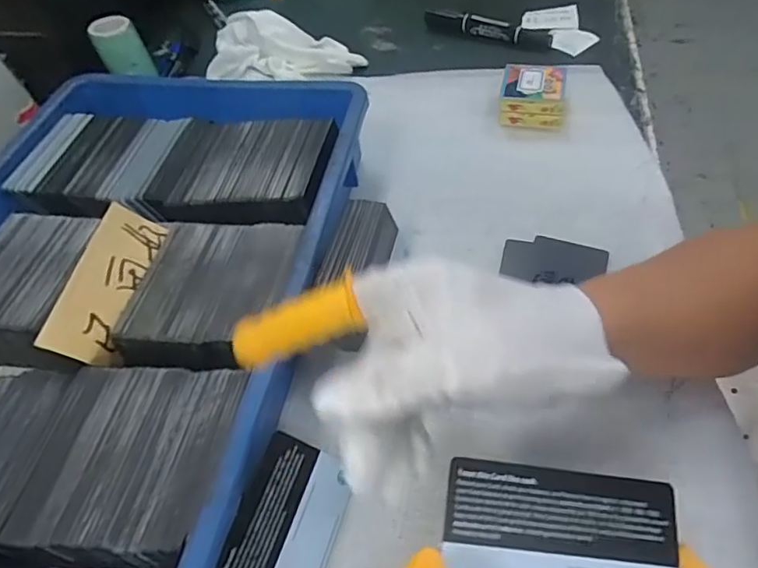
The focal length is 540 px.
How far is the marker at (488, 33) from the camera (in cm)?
58.9
